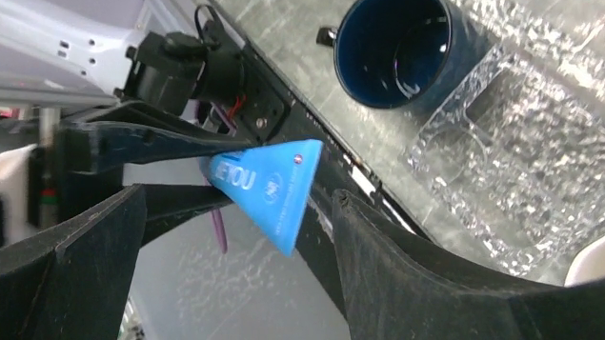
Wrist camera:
Measured sideways from the fingers, the position of the blue toothpaste is 1 cm right.
